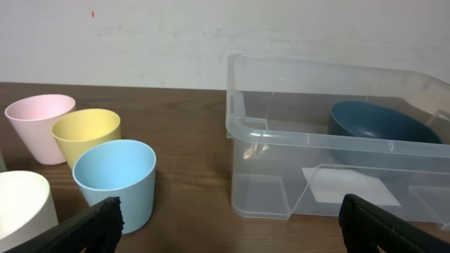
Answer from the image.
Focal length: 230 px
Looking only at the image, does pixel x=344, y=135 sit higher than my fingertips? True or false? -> true
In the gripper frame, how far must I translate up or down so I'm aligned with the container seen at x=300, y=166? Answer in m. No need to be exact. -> 0.06m down
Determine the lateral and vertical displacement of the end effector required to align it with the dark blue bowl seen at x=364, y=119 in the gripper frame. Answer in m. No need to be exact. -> 0.26m to the right, then 0.10m down
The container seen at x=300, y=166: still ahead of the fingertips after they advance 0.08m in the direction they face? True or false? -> true
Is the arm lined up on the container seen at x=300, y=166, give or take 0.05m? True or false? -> false
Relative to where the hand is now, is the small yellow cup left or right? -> left
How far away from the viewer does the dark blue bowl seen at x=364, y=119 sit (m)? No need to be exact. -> 0.43m
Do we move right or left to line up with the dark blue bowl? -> right
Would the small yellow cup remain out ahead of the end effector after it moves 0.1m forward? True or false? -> true
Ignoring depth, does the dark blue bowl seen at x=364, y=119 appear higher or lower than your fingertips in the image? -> higher
